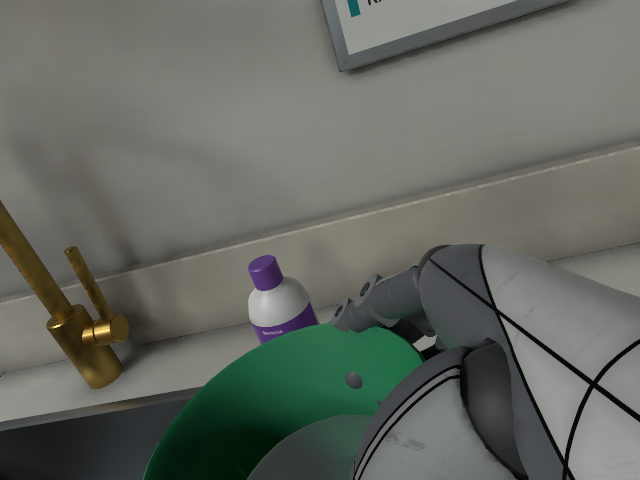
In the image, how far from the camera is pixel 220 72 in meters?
0.403

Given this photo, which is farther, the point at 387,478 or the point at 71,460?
the point at 71,460

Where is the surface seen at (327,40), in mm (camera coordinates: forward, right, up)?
(383, 7, 173)

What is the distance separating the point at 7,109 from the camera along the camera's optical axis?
1.429 feet

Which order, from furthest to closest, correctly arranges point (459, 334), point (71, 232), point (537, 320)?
point (71, 232) → point (459, 334) → point (537, 320)

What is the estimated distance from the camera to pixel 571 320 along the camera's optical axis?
72 millimetres

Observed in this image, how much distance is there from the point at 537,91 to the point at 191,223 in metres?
0.361

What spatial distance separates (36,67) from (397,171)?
1.167 ft

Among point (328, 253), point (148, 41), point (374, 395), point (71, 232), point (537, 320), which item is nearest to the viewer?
point (537, 320)

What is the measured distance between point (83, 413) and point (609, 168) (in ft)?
1.852

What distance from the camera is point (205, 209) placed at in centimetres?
46.9

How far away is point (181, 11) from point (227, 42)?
45 millimetres

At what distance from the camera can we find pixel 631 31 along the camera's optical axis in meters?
0.361

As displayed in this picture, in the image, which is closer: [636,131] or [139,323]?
[636,131]

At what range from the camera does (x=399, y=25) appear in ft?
1.187

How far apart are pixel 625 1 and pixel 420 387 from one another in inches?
16.20

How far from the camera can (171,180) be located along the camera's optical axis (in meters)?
0.457

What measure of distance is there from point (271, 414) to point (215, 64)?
0.313m

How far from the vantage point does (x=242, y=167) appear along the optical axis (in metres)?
0.444

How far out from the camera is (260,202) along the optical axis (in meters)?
0.460

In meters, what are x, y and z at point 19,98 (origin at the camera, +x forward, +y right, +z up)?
(0.429, -0.293, 0.138)

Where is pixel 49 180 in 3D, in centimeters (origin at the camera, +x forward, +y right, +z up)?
(46.8, -28.7, 6.3)

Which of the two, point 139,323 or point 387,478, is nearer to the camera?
point 387,478
